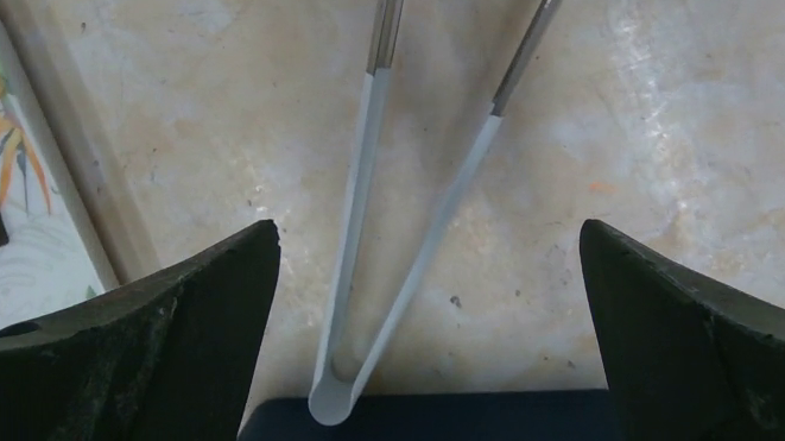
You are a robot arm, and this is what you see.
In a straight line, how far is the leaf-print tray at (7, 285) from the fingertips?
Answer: 20.6 centimetres
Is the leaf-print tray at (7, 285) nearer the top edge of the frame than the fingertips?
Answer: no
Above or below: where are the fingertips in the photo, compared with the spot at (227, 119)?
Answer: below
